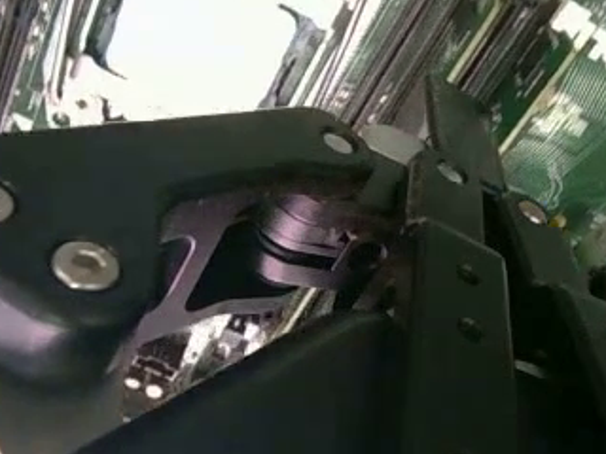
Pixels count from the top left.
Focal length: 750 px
Input: Which is the far one, pixel (x=343, y=212) or pixel (x=557, y=212)?
Output: Pixel (x=557, y=212)
Input: depth of pixel (x=597, y=445)
[m]
Output: Around 0.080 m
Input: How far is it from pixel (x=84, y=63) over to pixel (x=597, y=445), in m?
Output: Around 0.176 m
Input: Range to pixel (x=137, y=112), in m?
Output: Around 0.220 m
Input: distance from camera to pixel (x=84, y=63), in m?
Output: Around 0.213 m
Input: From where this photo was taken, how far away is pixel (x=355, y=400), in m?
Output: Around 0.078 m
Input: Pixel (x=180, y=87) from pixel (x=343, y=212), distance, in m?
Output: Around 0.112 m
